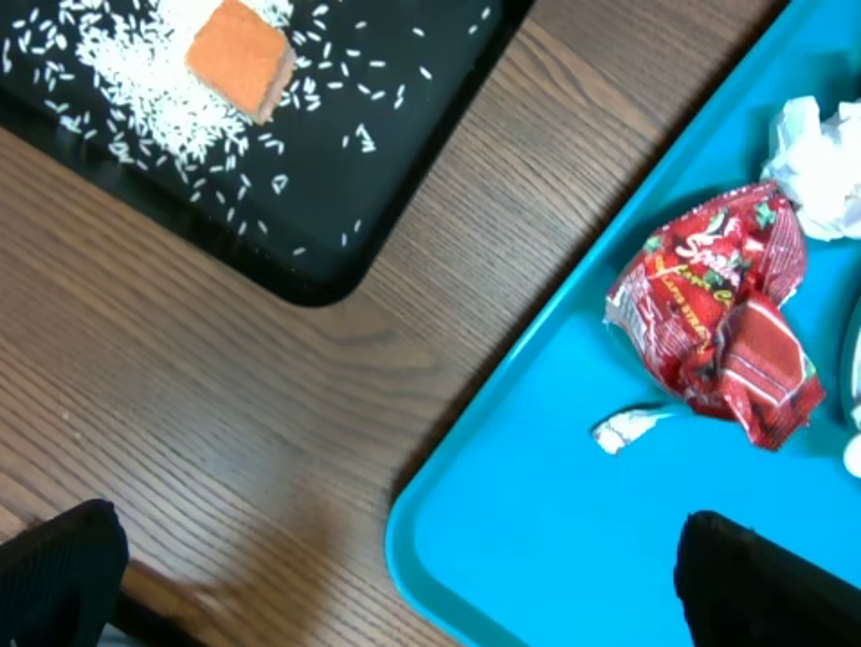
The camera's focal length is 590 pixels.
The red wrapper at 706,285, left or right of the fingertips, and how much in mm?
Answer: 144 mm right.
What's the fingertip-to-target distance if the target is the black tray at 334,215 in mm?
Answer: 214 mm.
Q: how far are the fingertips from the orange cube at 242,56 in mm?
Answer: 231 mm.
